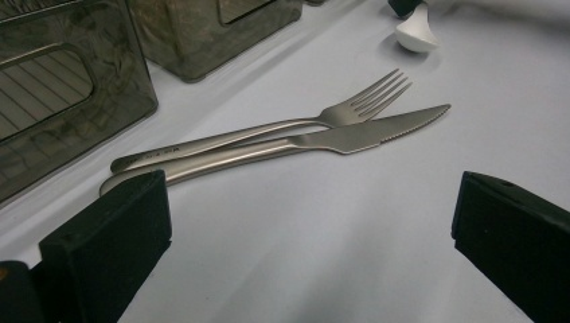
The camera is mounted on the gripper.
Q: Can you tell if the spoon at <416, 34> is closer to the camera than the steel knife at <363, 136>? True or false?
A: false
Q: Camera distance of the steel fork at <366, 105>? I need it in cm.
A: 21.0 centimetres
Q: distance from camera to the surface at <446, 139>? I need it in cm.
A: 19.4 centimetres
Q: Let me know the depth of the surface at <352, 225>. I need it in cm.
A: 15.1 centimetres
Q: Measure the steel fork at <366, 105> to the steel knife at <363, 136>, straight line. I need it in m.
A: 0.034 metres
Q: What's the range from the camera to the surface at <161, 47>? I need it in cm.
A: 20.4 centimetres
